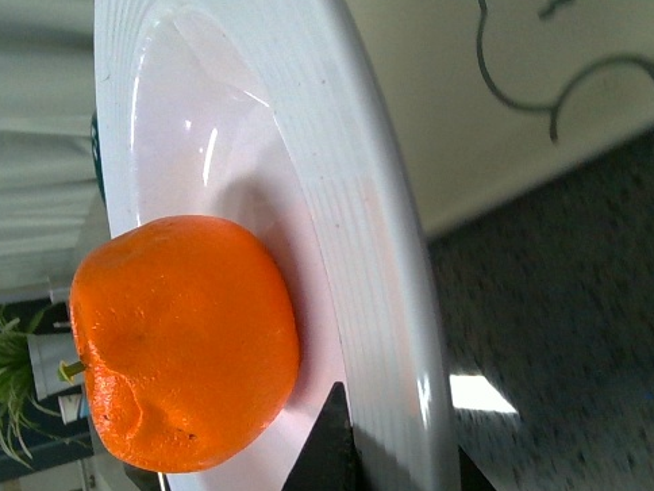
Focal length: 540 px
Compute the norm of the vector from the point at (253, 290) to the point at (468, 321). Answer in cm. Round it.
8 cm

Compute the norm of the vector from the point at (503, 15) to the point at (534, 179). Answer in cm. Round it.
5 cm

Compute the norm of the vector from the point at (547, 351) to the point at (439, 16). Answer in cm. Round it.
11 cm

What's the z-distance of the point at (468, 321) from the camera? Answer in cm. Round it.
19 cm

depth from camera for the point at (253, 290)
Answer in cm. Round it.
14 cm

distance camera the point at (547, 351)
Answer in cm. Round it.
16 cm

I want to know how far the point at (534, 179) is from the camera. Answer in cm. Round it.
15 cm

